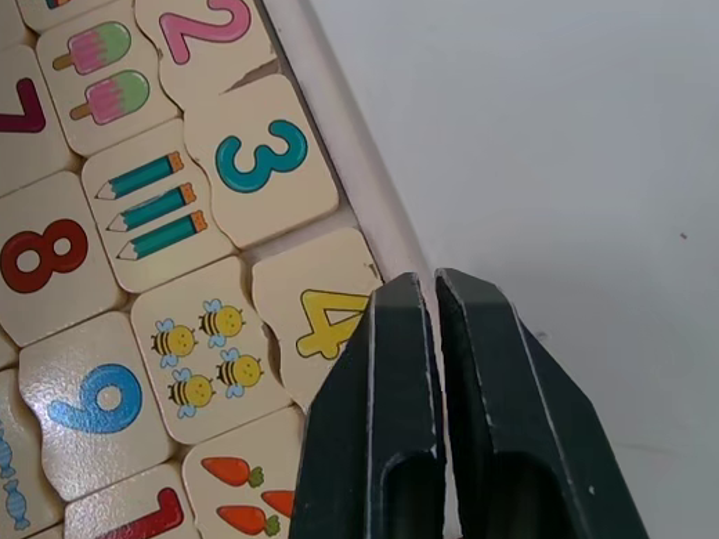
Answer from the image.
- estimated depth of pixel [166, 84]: 5 in
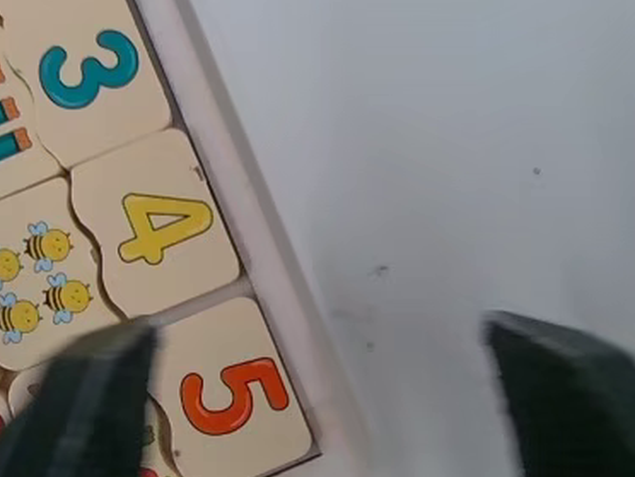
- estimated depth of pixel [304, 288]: 6 in
